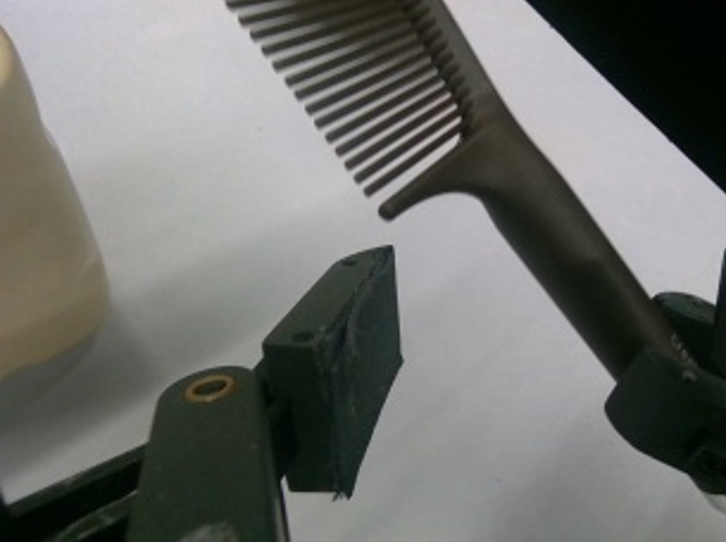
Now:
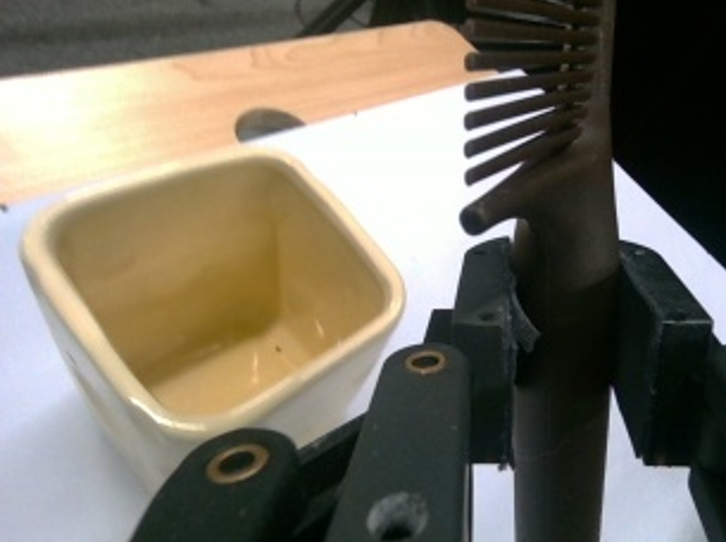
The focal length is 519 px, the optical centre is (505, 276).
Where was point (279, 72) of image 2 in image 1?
out of view
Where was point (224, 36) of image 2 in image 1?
out of view
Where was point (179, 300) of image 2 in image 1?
out of view
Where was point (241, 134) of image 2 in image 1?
out of view
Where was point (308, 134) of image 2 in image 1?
out of view
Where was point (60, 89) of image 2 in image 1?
out of view
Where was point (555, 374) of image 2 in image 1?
moved
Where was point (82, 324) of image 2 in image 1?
out of view
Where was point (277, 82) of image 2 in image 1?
out of view
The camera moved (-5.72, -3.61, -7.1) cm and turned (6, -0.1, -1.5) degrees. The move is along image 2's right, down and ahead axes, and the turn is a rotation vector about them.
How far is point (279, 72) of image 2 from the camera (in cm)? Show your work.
Same point in image 1: out of view, so can't triangulate
Depth ≈ 39.0 cm
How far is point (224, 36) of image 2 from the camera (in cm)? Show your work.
Same point in image 1: out of view, so can't triangulate
Depth ≈ 130.7 cm
